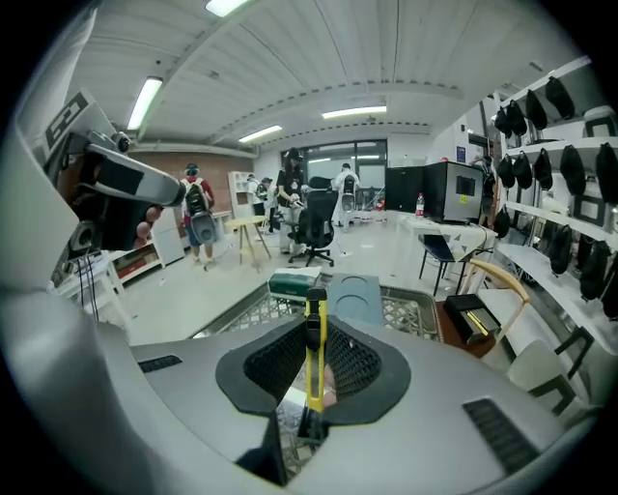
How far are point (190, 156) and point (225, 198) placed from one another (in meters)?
1.592

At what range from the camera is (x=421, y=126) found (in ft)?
8.684

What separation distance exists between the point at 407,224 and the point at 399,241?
463 millimetres

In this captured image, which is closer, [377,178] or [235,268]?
[235,268]

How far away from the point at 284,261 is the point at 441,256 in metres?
1.992

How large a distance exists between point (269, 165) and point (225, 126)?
2.086m

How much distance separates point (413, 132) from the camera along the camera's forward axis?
9.375 ft

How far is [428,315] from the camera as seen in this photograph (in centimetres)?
34.3

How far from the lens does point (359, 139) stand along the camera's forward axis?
11.491ft

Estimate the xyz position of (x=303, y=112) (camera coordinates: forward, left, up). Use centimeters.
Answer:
(258.5, 25.5, 299.0)

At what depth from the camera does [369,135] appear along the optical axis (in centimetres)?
334.3

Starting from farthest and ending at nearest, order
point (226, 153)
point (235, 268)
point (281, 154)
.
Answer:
point (281, 154) > point (226, 153) > point (235, 268)

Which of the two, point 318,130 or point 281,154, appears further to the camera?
point 281,154

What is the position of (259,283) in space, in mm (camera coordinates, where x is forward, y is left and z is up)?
(1694, 686, -464)

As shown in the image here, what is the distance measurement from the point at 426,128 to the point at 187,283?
19.768 ft

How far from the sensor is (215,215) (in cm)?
324.1

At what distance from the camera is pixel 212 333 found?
33.0 centimetres

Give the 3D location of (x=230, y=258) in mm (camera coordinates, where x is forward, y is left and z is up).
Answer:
(2378, 1512, -225)

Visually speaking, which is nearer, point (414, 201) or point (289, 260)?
point (414, 201)

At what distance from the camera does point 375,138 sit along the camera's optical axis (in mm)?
3333

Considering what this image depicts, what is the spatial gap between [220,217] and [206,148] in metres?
1.869

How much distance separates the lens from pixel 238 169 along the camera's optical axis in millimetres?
4245

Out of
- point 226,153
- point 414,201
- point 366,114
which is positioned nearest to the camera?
point 414,201
